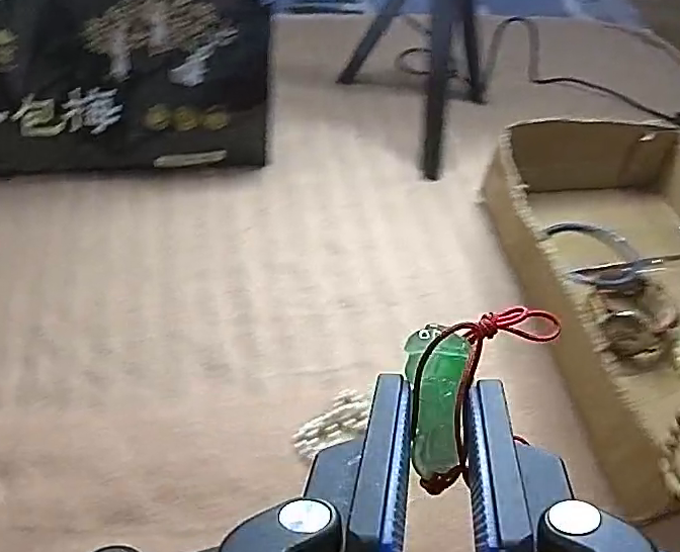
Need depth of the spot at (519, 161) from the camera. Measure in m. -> It's about 0.417 meters away.
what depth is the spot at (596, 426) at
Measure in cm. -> Depth: 30.5 centimeters.
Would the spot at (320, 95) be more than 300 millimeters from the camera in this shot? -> yes
